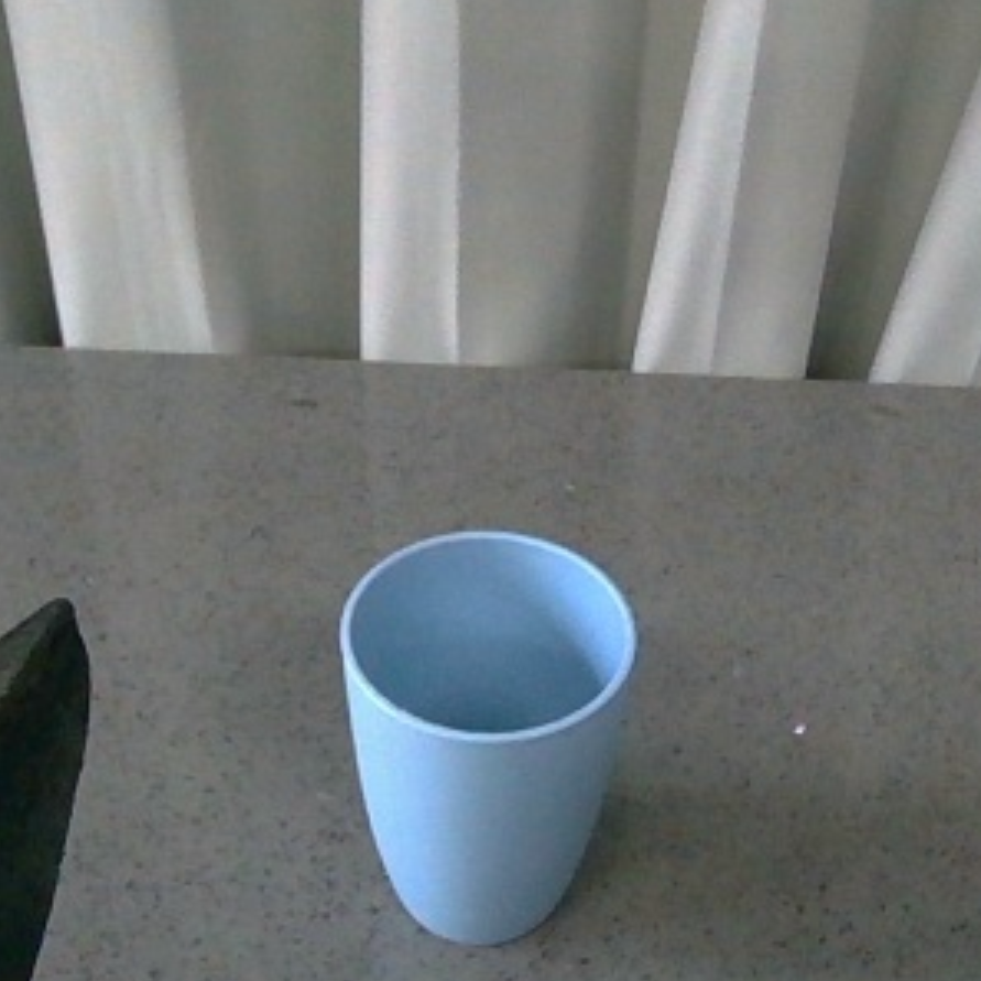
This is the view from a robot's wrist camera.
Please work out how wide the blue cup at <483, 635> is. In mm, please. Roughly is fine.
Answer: Around 68 mm.
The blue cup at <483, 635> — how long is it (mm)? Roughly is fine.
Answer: Around 118 mm.
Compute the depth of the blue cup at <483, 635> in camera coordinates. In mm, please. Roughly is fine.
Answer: Around 397 mm.
